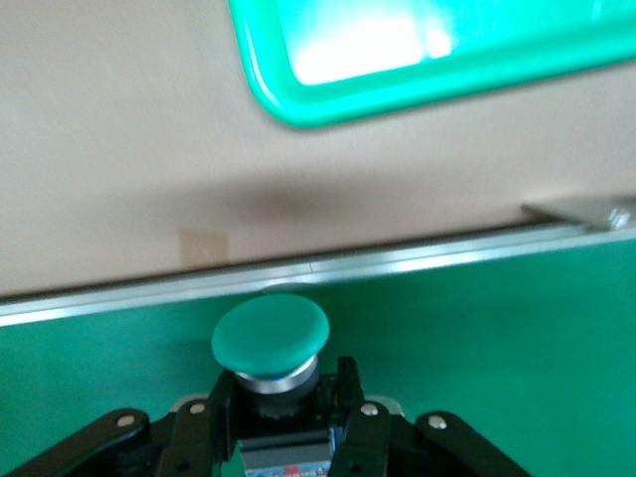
How wide does the hand have to open to take the green button at (265, 337)?

3.8cm.

